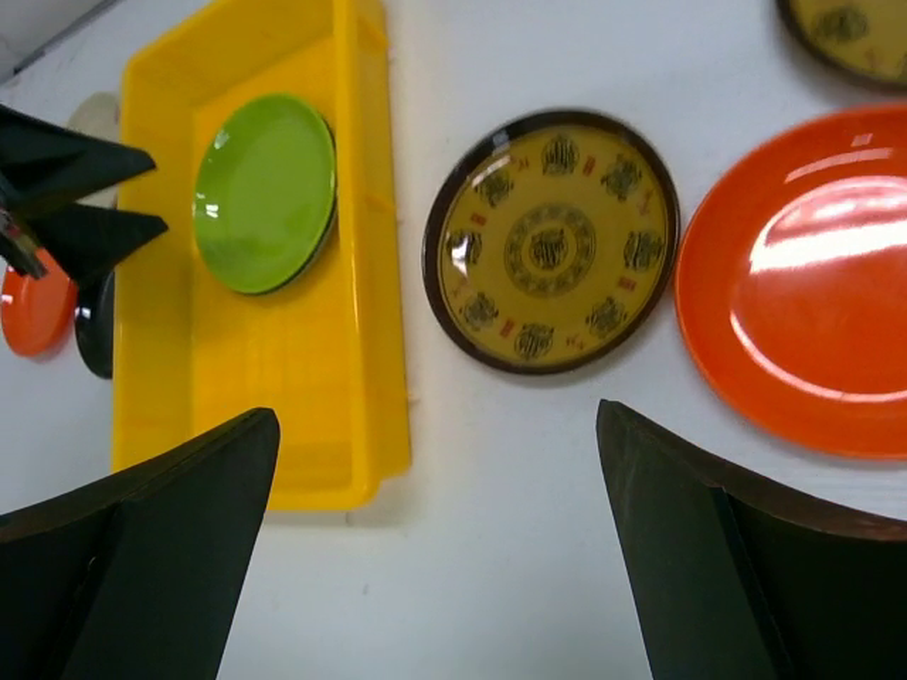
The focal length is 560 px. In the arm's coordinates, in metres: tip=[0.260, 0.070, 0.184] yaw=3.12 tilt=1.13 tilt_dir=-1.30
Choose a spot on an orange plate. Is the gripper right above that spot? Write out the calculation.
Orange plate: pixel (801, 284)
Where the gripper would land: (617, 425)
Offset right in the picture ≈ 0.089 m
Offset up in the picture ≈ 0.061 m
Picture right, in the arm's axes = (cos(yaw), sin(yaw)) = (cos(3.12), sin(3.12)) = (-1.000, 0.022)
Picture up, in the arm's axes = (-sin(yaw), cos(yaw)) = (-0.022, -1.000)
Move = offset right × picture right + offset up × picture up = 0.089 × (-1.000, 0.022) + 0.061 × (-0.022, -1.000) = (-0.090, -0.059) m
Goal = tip + move = (0.260, 0.070) + (-0.090, -0.059) = (0.170, 0.011) m
Distance to move = √((-0.090)² + (-0.059)²) = 0.108 m
Lined up (within 0.02 m)? 0.108 ≥ 0.02, so no
